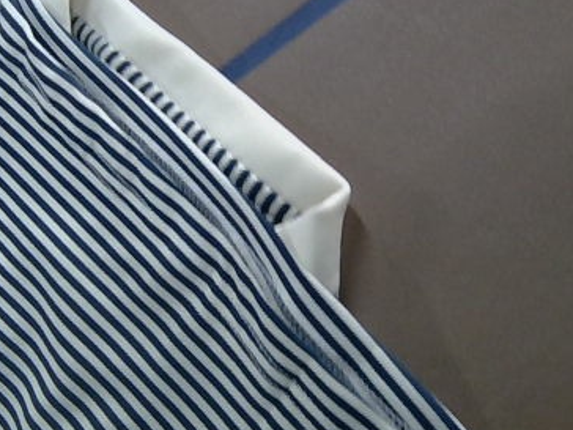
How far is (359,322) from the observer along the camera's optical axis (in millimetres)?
252

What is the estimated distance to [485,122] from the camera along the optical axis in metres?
0.258

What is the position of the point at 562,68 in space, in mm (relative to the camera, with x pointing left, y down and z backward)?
(-94, -50, -255)

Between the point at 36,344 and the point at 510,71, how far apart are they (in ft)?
0.663

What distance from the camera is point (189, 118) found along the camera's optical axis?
28.0cm

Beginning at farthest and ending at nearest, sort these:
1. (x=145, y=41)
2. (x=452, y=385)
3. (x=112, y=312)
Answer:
(x=145, y=41) > (x=112, y=312) > (x=452, y=385)

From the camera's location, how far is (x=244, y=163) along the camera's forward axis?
26.9 centimetres

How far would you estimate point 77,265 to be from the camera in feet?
0.905

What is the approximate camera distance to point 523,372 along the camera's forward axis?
235 mm

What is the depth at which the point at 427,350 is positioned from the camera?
244 millimetres

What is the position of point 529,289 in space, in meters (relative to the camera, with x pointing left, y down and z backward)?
(-0.080, 0.024, -0.241)

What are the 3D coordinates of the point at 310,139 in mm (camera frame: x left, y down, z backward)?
(-9, -28, -273)

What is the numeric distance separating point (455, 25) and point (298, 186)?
82mm

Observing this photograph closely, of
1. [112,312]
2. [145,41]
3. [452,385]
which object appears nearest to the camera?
[452,385]

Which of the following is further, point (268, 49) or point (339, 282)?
point (268, 49)

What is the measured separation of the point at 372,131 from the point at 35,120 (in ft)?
0.446

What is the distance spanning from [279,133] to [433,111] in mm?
56

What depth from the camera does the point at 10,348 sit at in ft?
0.919

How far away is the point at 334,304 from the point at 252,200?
49mm

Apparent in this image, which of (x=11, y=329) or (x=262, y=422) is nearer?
(x=262, y=422)

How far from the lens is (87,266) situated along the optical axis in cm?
27.4

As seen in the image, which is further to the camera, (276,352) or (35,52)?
(35,52)

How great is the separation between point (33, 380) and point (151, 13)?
156 mm
